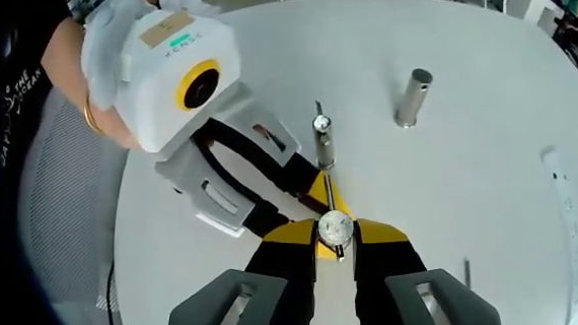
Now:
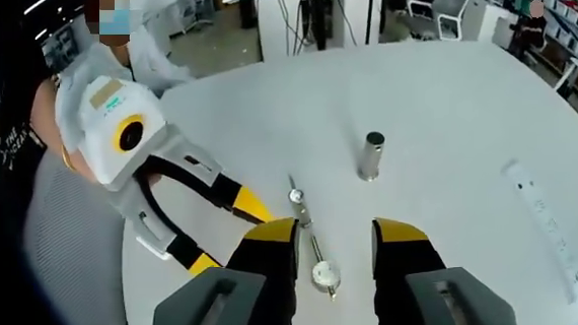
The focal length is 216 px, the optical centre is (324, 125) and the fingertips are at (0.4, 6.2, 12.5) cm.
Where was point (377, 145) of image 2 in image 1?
[423, 84]
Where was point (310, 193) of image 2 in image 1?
[337, 129]
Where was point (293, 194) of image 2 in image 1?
[318, 121]
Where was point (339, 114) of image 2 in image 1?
[379, 54]
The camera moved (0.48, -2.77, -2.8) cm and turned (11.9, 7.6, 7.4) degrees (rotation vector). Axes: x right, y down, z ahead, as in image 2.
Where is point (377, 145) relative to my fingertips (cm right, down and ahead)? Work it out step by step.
Same point in image 1: (423, 84)
Lens distortion: too large to triangulate
Estimated depth ~ 21.0 cm
Right of the camera ~ 5.3 cm
Down from the camera ~ 2.0 cm
Offset = (right, down, depth) - fingertips = (5.3, 2.0, 21.0) - (0.4, 6.2, 12.5) = (4.9, -4.2, 8.5) cm
Between the fingers? no
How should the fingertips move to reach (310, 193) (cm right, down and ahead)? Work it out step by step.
Same point in image 1: (337, 129)
Lens distortion: too large to triangulate
Estimated depth ~ 24.1 cm
Right of the camera ~ -1.6 cm
Down from the camera ~ 7.9 cm
Offset = (right, down, depth) - fingertips = (-1.6, 7.9, 24.1) - (0.4, 6.2, 12.5) = (-2.0, 1.7, 11.6) cm
Between the fingers? no
